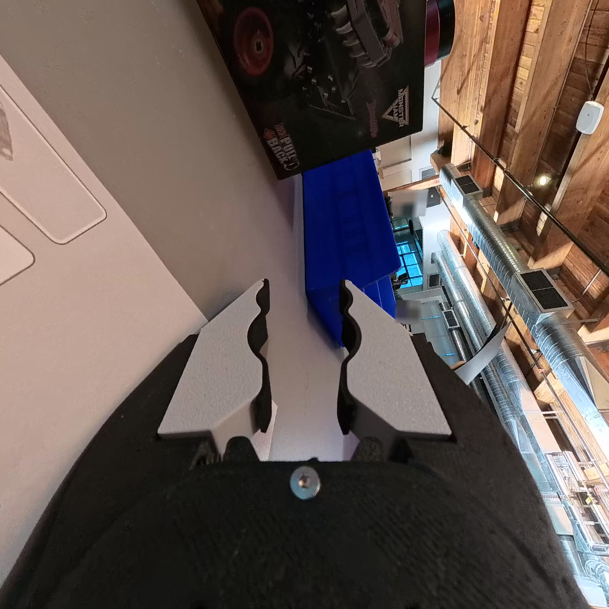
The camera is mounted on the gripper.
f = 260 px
[request] Tell me how far into the scene point column 595, row 420 sits, measured from the camera.
a) 2420 mm
b) 1506 mm
c) 3889 mm
d) 6250 mm
[reply] a
[request] Is it the dark set box seen at column 329, row 75 or point column 602, row 531 that's farther from the camera?
a) point column 602, row 531
b) the dark set box seen at column 329, row 75
[reply] a
[request] Checking: how far is the dark set box seen at column 329, row 75 from point column 126, row 349?
a) 234 mm
b) 125 mm
c) 66 mm
d) 35 mm
[reply] a
[request] Which object, point column 126, row 349 or point column 312, row 173, has more distance to the camera?
a) point column 312, row 173
b) point column 126, row 349
[reply] a
[request] Tell me the distance between the camera and point column 19, row 72.
a) 64 mm
b) 14 mm
c) 7 mm
d) 30 mm
[reply] a
[request] What distance is there between point column 133, row 417 and point column 602, row 531?
a) 9860 mm
b) 5585 mm
[reply] b
